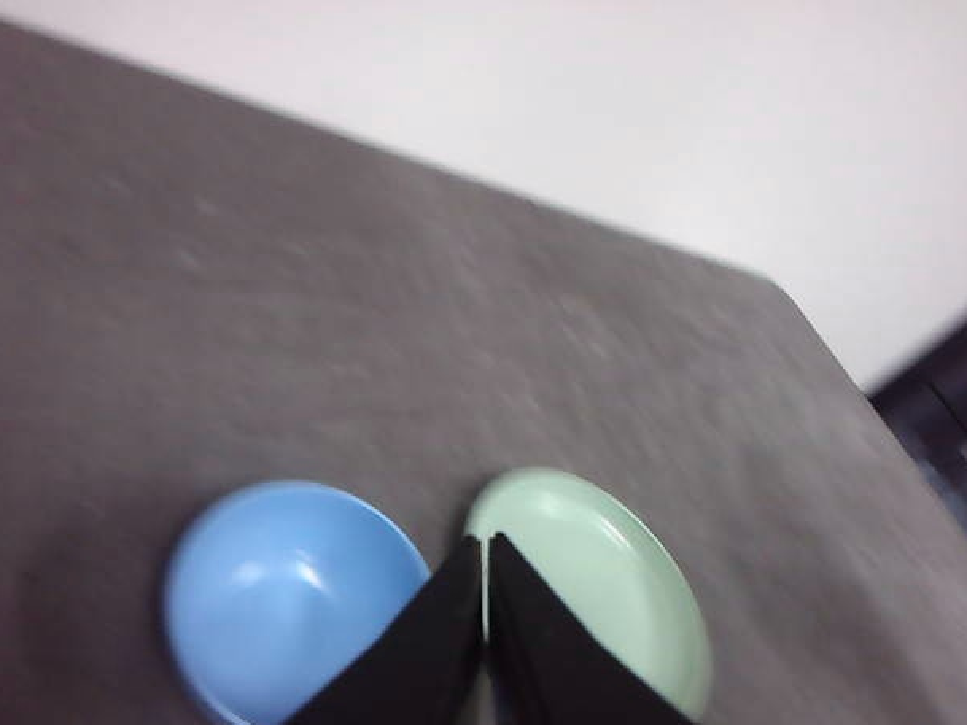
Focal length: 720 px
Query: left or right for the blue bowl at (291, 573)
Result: left
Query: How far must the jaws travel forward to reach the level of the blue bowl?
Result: 24.2 cm
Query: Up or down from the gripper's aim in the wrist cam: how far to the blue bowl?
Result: down 17.5 cm
